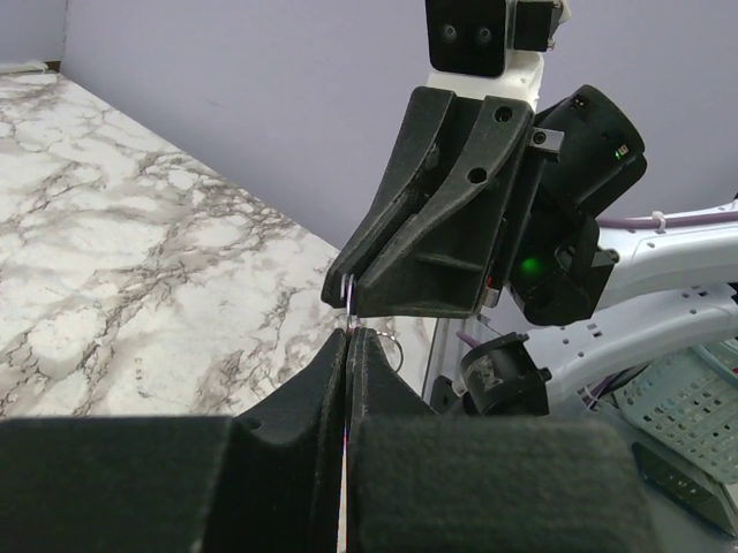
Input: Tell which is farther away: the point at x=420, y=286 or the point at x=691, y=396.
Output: point at x=691, y=396
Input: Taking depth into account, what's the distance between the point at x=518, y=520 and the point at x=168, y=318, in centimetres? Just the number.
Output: 47.5
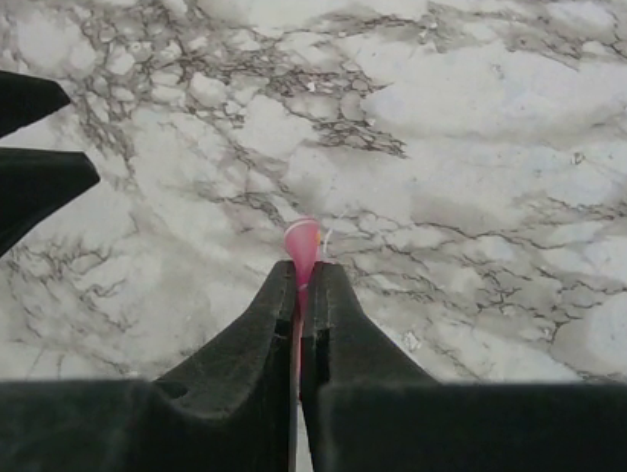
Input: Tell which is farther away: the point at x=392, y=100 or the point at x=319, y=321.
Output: point at x=392, y=100
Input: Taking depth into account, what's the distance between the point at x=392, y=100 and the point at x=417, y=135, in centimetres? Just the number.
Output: 3.3
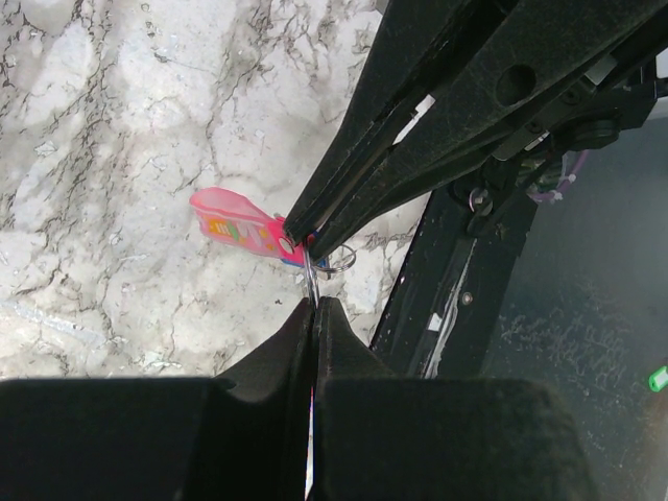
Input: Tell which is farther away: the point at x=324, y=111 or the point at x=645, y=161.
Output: point at x=645, y=161
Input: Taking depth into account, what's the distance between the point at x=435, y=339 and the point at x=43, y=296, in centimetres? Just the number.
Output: 31.1
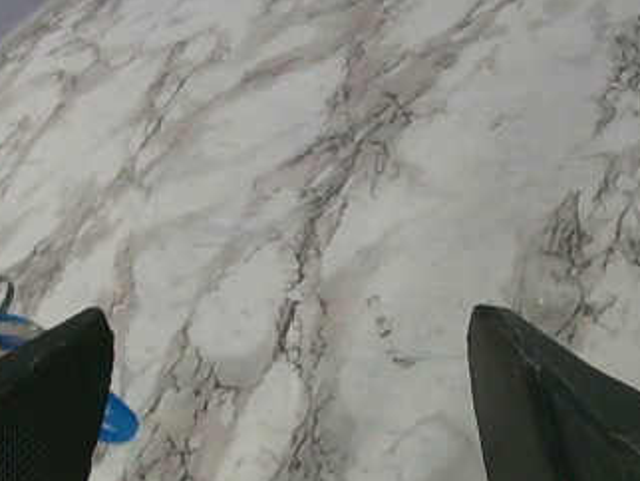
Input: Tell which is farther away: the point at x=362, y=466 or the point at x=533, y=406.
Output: point at x=362, y=466
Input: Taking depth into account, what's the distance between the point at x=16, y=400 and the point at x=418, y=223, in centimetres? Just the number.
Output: 26.9
